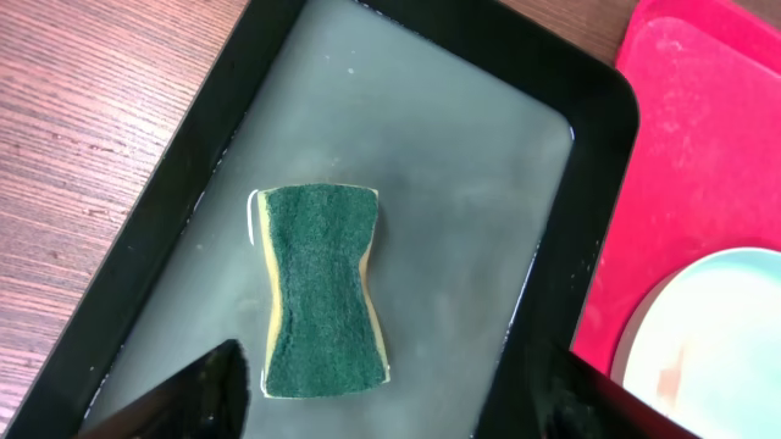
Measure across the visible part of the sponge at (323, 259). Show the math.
Physical span: about 8.7 cm
Endpoints: (322, 184), (325, 395)
Span in pixels = sqrt((325 - 322)^2 + (395 - 184)^2) = 211 px
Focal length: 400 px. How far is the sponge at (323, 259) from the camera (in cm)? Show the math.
Depth = focal length * physical span / span in pixels = 400 * 8.7 / 211 = 16.5 cm
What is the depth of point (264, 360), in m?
0.185
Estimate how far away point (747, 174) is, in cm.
26.0
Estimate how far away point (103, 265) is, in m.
0.140
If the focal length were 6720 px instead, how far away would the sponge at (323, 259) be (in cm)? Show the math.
Depth = focal length * physical span / span in pixels = 6720 * 8.7 / 211 = 277.1 cm
